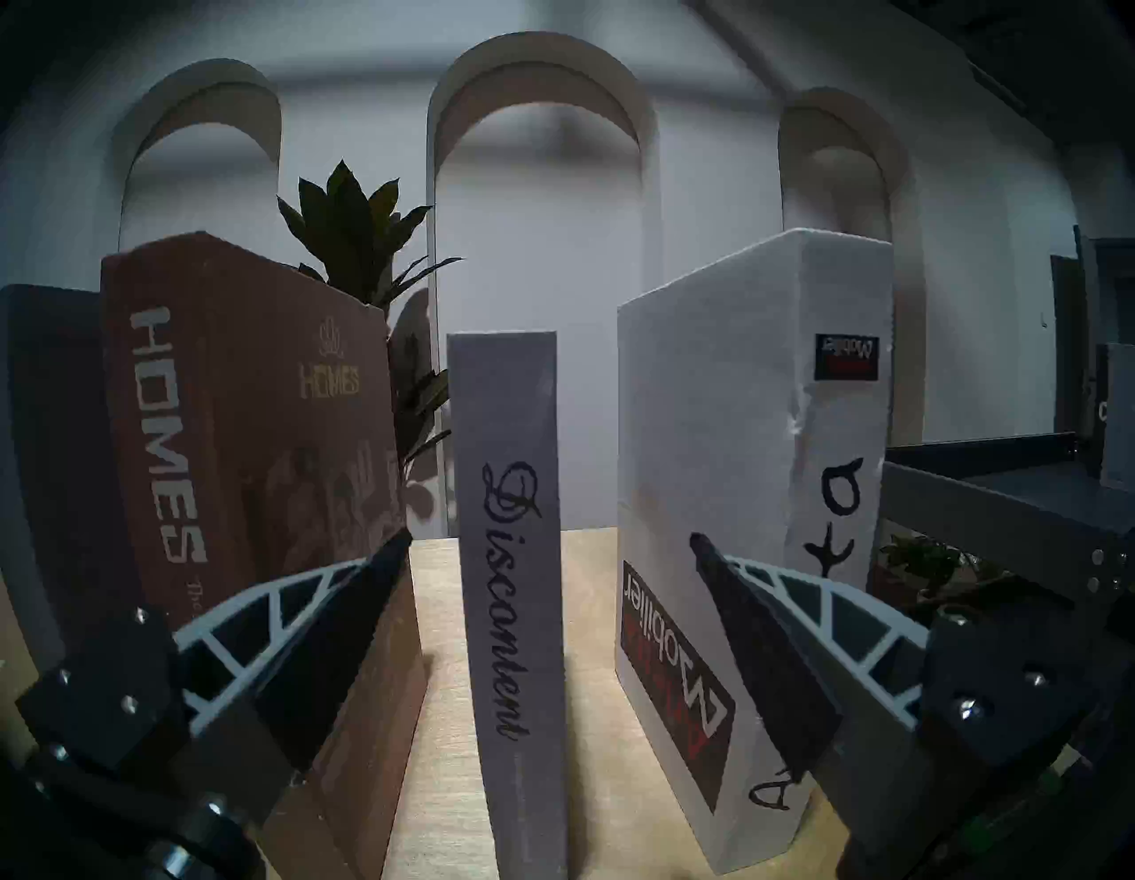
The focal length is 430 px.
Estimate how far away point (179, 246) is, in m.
0.10
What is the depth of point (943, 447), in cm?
53.7
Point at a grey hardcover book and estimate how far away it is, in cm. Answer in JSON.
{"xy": [502, 374], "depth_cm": 11.7}
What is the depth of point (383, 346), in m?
0.26
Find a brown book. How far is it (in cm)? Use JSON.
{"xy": [250, 383], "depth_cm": 12.4}
